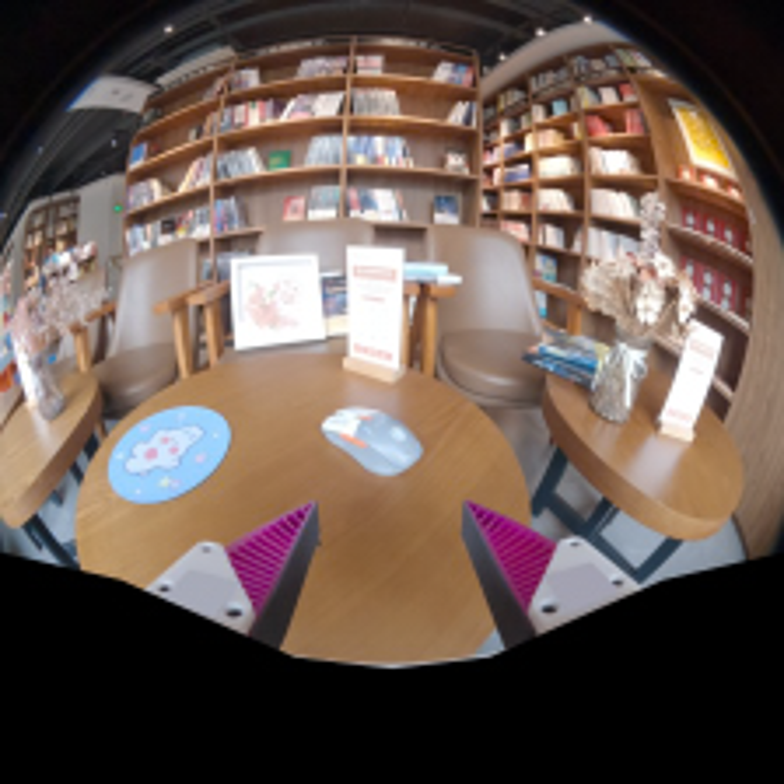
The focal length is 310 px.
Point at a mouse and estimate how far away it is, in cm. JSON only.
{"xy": [379, 442], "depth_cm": 32.9}
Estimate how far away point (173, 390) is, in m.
0.451
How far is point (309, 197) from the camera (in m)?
1.764
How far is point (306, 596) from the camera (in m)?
0.195
